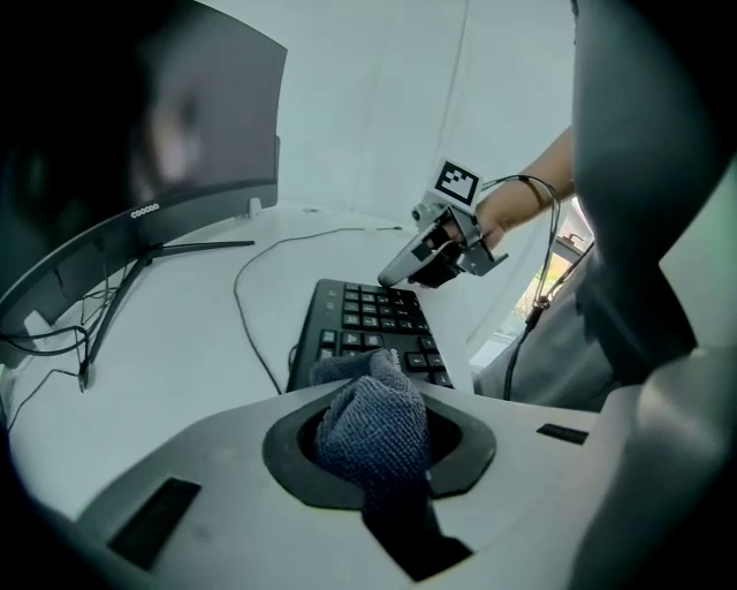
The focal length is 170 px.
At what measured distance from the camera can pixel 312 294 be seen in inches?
8.29

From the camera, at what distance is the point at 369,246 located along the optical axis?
1.276 ft

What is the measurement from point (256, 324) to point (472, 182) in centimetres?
30.9

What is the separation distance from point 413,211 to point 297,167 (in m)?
0.668

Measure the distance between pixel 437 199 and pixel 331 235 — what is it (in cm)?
27.5

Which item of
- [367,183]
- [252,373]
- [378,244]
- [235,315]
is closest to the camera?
[252,373]

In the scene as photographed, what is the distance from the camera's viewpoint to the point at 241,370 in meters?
0.123

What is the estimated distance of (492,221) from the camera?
0.207 metres

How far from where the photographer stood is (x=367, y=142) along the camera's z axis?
533mm

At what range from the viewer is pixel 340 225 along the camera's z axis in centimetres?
48.4

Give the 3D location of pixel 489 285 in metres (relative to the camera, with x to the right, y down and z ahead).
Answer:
(0.557, -0.042, 0.720)

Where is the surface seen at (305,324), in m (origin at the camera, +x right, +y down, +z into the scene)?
(-0.065, 0.030, 0.167)

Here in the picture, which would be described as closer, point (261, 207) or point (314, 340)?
point (314, 340)

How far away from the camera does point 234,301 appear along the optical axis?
182 millimetres

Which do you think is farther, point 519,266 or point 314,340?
point 519,266

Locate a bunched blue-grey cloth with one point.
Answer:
(374, 416)

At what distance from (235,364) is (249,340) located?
1.12 inches

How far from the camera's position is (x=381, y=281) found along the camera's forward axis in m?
0.241
